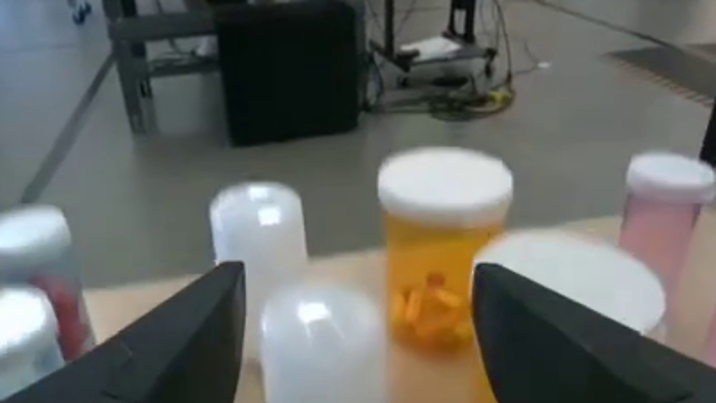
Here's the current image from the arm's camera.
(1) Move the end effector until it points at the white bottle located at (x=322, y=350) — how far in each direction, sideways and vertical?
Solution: Move the gripper 0 in left and 1 in down.
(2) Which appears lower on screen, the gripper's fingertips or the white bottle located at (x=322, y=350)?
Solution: The white bottle located at (x=322, y=350) is lower in the image.
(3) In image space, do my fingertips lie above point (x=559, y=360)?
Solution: Yes.
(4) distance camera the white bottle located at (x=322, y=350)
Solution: 5 in, roughly.
